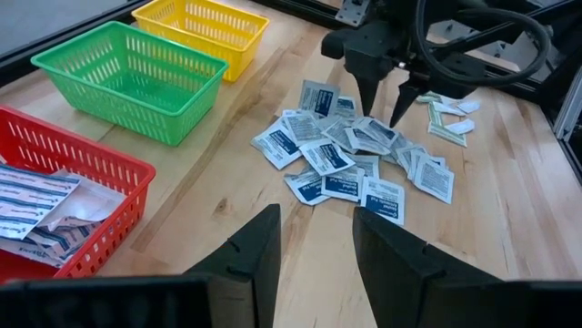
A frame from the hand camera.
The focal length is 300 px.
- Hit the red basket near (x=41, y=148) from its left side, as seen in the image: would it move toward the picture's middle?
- Yes.
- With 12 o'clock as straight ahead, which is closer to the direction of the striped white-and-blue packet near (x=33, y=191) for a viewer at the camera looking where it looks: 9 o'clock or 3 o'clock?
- 9 o'clock.
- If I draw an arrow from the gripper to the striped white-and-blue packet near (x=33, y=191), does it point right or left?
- Left.
